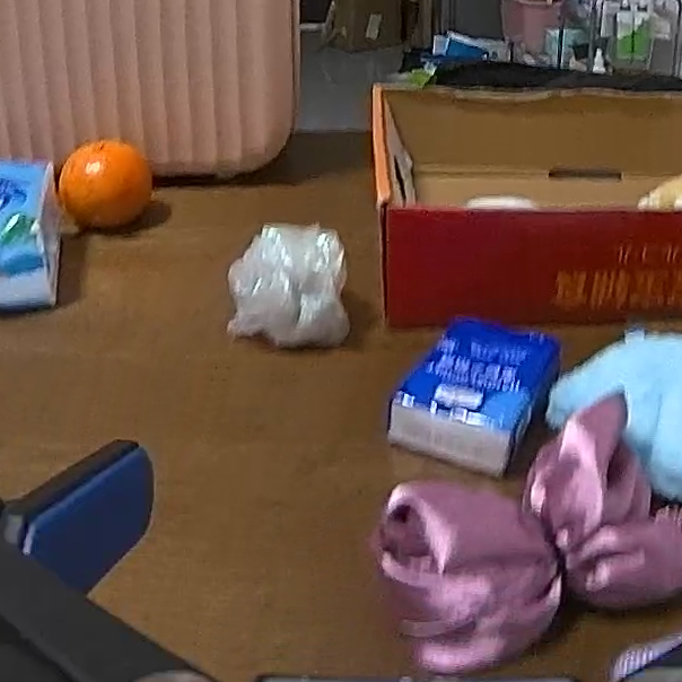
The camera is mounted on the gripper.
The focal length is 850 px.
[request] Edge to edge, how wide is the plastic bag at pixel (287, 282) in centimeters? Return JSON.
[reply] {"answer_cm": 5.6}
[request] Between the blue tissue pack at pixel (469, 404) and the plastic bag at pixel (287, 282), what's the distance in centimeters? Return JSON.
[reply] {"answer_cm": 11.7}
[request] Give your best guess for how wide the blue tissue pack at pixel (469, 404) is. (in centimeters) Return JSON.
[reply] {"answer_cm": 5.6}
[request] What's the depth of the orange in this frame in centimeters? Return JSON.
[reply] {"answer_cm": 51.9}
